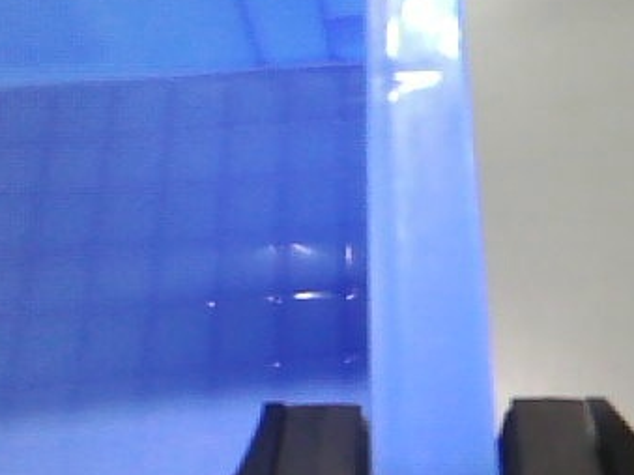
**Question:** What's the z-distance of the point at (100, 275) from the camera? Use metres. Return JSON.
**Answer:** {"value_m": 0.304}

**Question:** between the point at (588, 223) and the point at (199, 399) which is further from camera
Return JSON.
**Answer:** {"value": "point at (588, 223)"}

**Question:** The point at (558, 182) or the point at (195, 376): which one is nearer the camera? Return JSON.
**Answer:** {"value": "point at (195, 376)"}

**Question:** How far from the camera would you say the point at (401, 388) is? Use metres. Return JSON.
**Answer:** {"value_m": 0.103}

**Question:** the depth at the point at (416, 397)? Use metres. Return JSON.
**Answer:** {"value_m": 0.103}

